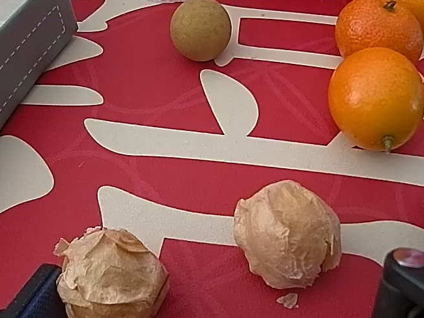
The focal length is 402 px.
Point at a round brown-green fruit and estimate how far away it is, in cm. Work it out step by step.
Position in the image: (201, 30)
Edge pixels: (170, 30), (232, 30)
Size in pixels = 232 - 170 = 62 px
Physical size ~ 2.5 cm
Distance = focal length * physical size / size in pixels = 402 * 2.5 / 62 = 16.2 cm
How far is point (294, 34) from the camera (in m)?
0.182
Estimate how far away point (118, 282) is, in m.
0.091
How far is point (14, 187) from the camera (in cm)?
13.3
